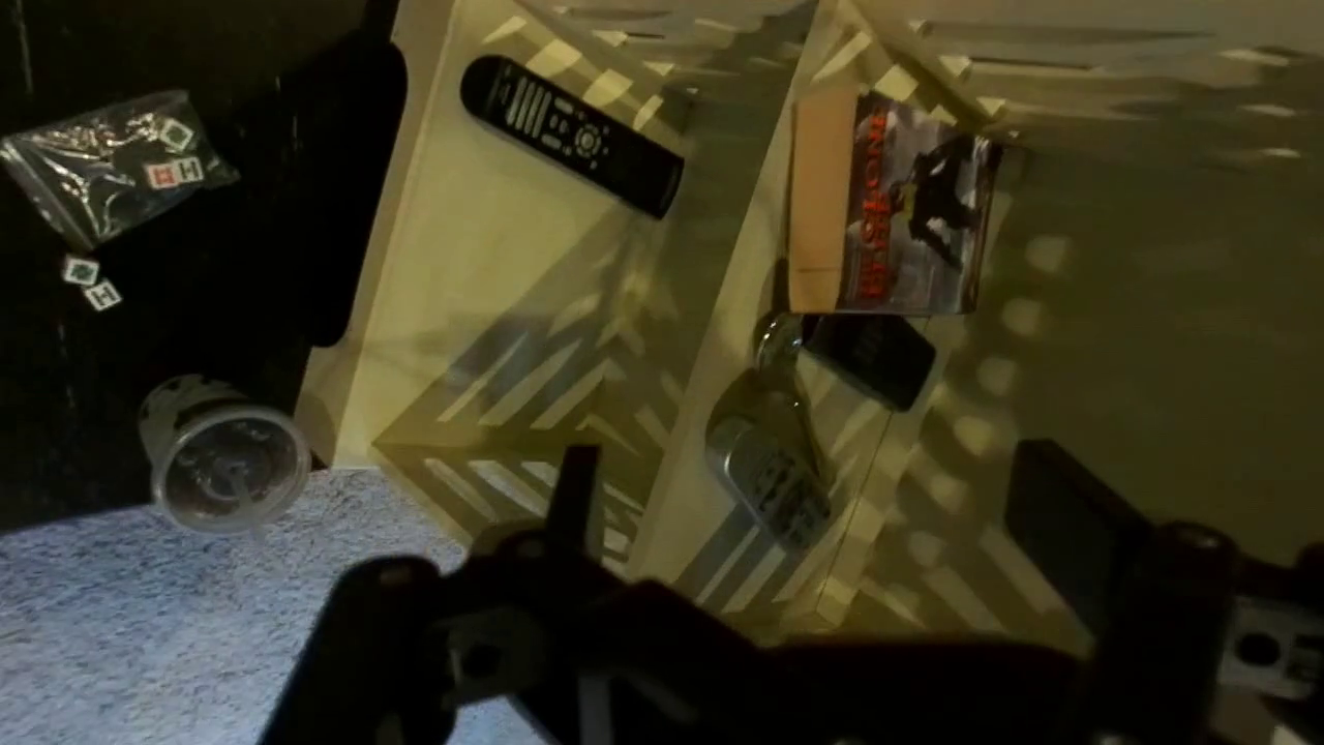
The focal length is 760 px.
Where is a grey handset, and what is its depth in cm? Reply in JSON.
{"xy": [770, 480], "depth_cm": 43.7}
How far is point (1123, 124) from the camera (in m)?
0.409
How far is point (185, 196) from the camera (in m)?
0.542
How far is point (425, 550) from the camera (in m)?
1.315
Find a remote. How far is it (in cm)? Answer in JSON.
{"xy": [568, 136], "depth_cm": 62.2}
